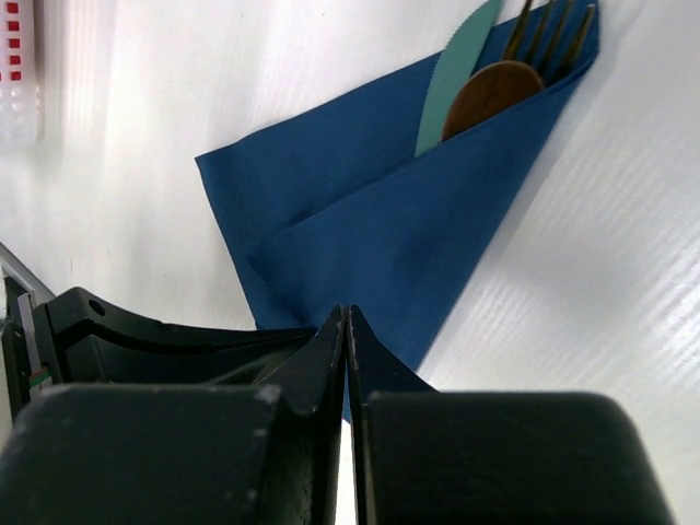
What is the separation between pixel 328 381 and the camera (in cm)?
8.2

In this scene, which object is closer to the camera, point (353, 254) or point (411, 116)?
point (411, 116)

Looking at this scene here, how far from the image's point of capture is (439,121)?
6.77 inches

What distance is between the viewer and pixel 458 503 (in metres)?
0.029

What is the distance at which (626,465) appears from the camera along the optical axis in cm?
3.0

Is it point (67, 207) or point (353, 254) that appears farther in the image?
point (67, 207)

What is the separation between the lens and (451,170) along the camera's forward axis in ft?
0.568

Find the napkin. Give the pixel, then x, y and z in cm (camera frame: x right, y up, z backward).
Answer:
(372, 219), at (1.0, 2.0, -19.9)

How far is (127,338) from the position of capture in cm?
16.6

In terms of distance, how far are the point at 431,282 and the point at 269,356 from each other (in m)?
0.086

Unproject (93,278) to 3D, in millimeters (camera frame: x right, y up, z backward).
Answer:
(-216, -14, -356)

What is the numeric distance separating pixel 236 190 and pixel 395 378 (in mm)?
183

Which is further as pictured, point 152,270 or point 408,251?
point 152,270

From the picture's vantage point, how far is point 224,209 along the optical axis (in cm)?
24.9

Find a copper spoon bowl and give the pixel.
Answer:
(491, 92)

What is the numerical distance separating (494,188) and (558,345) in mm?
69

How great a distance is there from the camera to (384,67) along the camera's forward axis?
0.177 m

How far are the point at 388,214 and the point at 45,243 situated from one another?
1.143 feet

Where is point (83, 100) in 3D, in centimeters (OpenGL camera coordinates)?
(-18.3, 11.1, -28.9)
